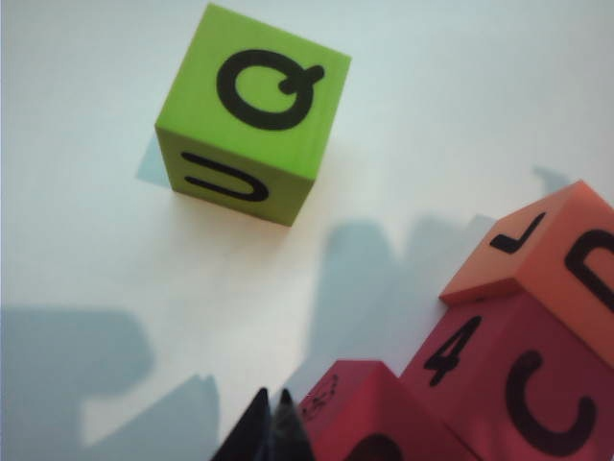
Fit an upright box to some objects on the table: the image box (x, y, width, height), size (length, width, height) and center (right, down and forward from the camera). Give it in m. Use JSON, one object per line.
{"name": "green letter cube", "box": [155, 5, 195, 221], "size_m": [0.052, 0.051, 0.050], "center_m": [-0.021, -0.038, 0.167]}

